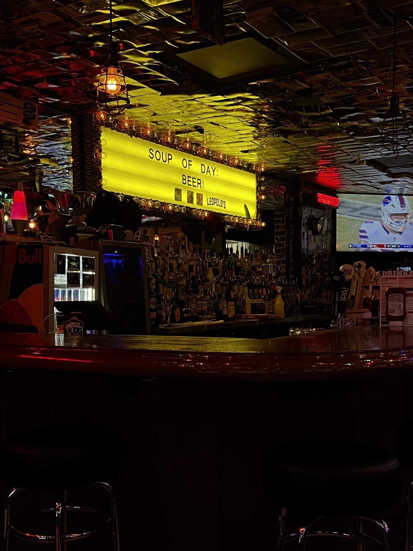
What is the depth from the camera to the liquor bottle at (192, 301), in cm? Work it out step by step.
Opposite edges: (192, 288), (193, 315)
Physical span parallel to the image plane: about 26.6 cm
Span in the image = sqrt((193 - 192)^2 + (315 - 288)^2) = 27 px
Focal length: about 600 px
Distance = focal length * physical span / span in the image = 600 * 26.6 / 27 = 591.1 cm
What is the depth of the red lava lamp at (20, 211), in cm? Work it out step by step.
Opposite edges: (19, 181), (18, 234)
Physical span parallel to the image plane: about 39.5 cm
Span in the image = sqrt((19 - 18)^2 + (234 - 181)^2) = 53 px
Distance = focal length * physical span / span in the image = 600 * 39.5 / 53 = 447.2 cm
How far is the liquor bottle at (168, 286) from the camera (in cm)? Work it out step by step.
Opposite edges: (167, 268), (167, 299)
Physical span parallel to the image plane: about 28.6 cm
Span in the image = 299 - 268 = 31 px
Distance = focal length * physical span / span in the image = 600 * 28.6 / 31 = 553.5 cm
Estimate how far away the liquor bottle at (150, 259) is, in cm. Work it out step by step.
Opposite edges: (148, 244), (151, 275)
Physical span parallel to the image plane: about 28.3 cm
Span in the image = sqrt((151 - 148)^2 + (275 - 244)^2) = 31 px
Distance = focal length * physical span / span in the image = 600 * 28.3 / 31 = 547.7 cm
